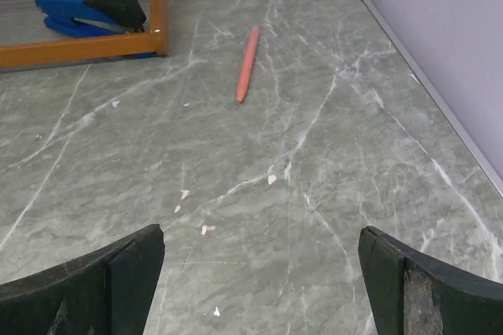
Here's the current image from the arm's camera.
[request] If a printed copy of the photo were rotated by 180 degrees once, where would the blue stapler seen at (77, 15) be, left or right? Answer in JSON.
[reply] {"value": "right"}
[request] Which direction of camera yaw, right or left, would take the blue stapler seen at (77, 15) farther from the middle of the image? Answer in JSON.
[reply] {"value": "right"}
